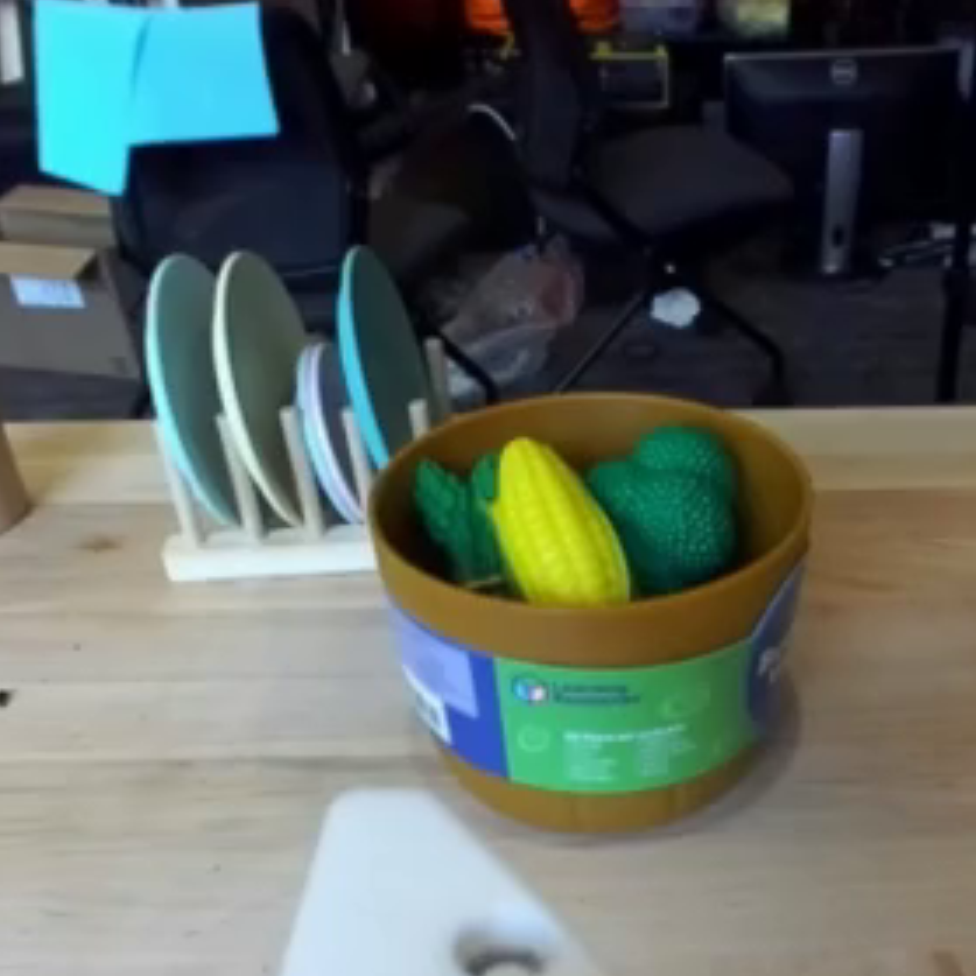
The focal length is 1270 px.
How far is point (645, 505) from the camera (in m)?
0.407
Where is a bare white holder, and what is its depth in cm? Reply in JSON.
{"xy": [250, 550], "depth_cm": 53.8}
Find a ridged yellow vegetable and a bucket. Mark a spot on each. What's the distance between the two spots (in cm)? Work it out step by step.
Ridged yellow vegetable: at (554, 529), depth ~ 38.1 cm
Bucket: at (592, 708), depth ~ 36.9 cm
Difference across the image ~ 5.4 cm
Depth difference = 38.1 - 36.9 = 1.2 cm
Total distance = sqrt(difference across the image**2 + depth difference**2) = sqrt(5.4**2 + 1.2**2) = 5.5 cm
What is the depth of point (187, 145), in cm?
189.8
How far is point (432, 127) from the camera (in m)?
2.937
